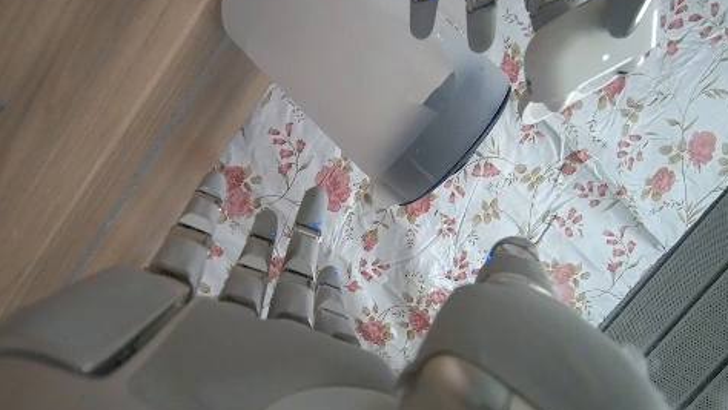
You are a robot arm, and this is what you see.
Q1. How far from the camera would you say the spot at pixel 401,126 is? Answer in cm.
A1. 32.8 cm

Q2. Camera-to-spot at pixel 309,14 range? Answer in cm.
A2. 31.7 cm

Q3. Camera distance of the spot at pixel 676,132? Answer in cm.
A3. 78.4 cm

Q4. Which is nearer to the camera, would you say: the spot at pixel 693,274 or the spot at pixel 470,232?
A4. The spot at pixel 470,232

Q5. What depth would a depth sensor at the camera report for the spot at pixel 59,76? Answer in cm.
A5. 21.0 cm

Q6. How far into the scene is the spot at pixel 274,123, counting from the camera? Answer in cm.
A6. 67.4 cm

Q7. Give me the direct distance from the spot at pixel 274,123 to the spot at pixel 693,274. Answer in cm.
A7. 165.4 cm

